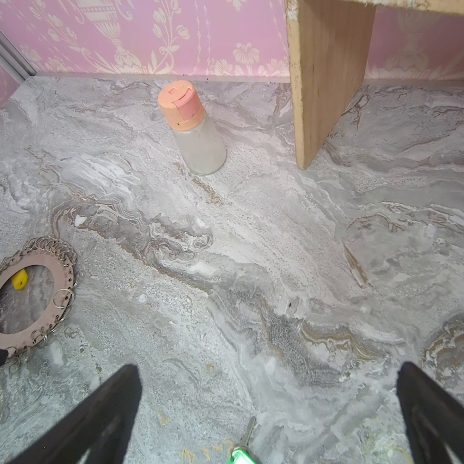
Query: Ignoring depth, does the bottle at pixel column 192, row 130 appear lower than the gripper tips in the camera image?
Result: No
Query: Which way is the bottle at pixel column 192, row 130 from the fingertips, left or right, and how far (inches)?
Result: Left: 3.5 in
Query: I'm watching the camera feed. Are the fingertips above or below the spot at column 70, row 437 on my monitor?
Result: Above
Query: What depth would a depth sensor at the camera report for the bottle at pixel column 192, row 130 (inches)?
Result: 13.3 in
